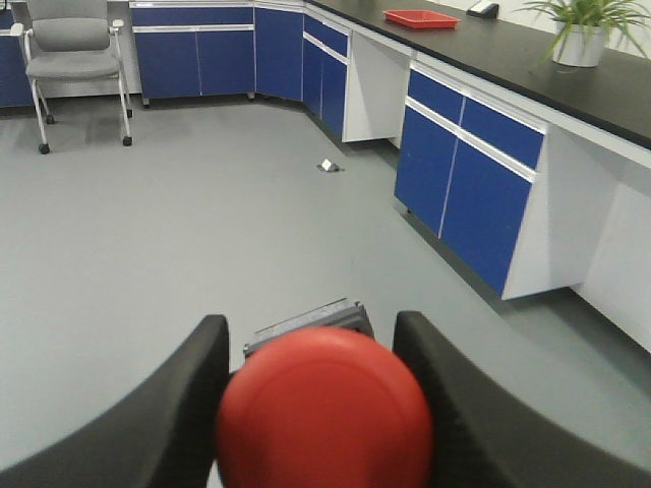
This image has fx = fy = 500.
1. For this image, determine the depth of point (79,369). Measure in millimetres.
Around 1419 mm.
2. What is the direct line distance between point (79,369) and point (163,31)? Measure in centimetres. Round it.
Roughly 245 cm.
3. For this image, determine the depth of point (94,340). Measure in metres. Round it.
About 1.52 m.
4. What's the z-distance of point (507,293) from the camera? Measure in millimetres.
It's roughly 1640 mm from the lens.
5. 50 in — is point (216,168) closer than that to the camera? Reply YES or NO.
NO.
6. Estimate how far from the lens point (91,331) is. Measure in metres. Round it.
1.55 m, roughly.
